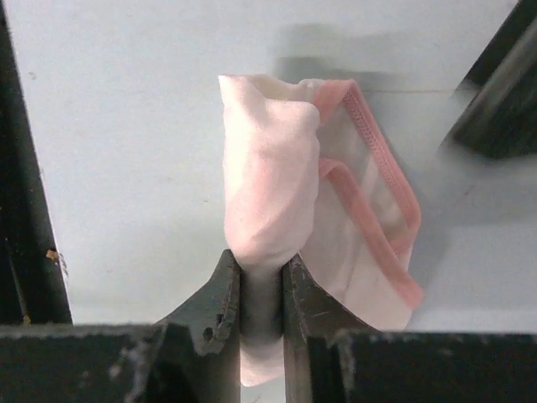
| lateral correction for the pale pink garment at 344,185 | right |
| fingers to the pale pink garment at 344,185 forward along the gripper's axis (mm) | 24 |
